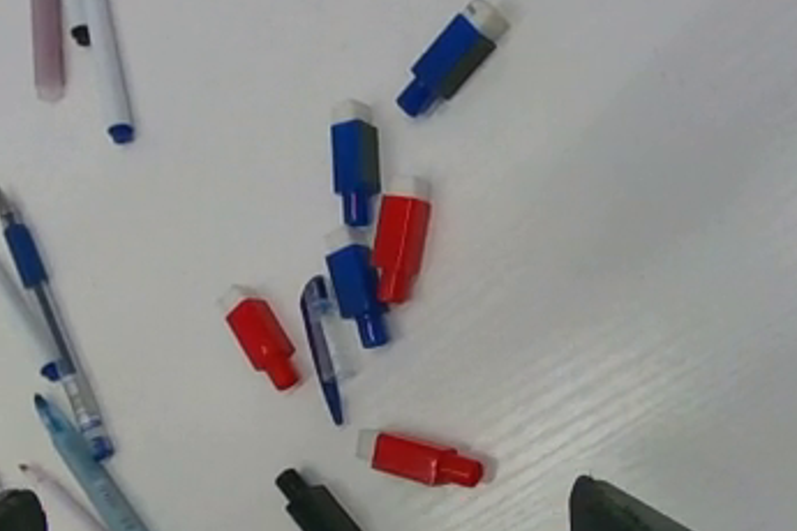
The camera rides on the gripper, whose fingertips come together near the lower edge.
The pen caps are positioned to the gripper's right.
Along the camera's viewing axis, the pen caps are 11.4 inches out.
